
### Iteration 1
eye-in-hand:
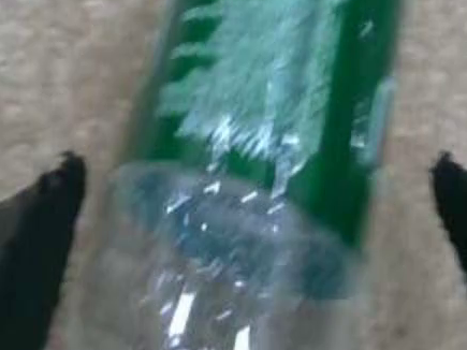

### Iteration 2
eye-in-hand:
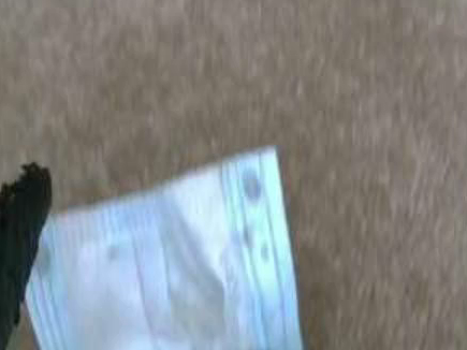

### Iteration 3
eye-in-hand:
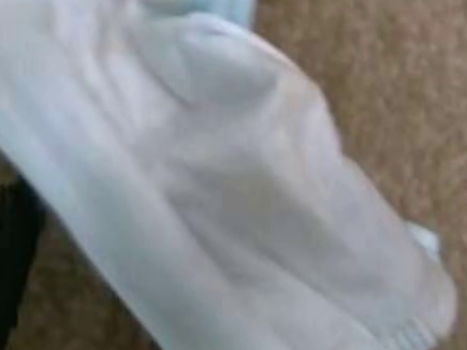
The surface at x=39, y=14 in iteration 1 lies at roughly 15.7 cm from the camera.
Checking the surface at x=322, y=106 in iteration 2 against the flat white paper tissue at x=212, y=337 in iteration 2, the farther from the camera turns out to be the surface at x=322, y=106 in iteration 2.
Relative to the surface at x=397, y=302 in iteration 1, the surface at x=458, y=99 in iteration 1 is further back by 2.4 cm.
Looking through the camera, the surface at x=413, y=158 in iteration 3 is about 16.0 cm away.
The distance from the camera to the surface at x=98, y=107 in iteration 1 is 15.3 cm.
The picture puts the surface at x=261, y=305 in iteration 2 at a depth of 15.9 cm.
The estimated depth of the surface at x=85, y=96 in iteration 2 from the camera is 21.6 cm.
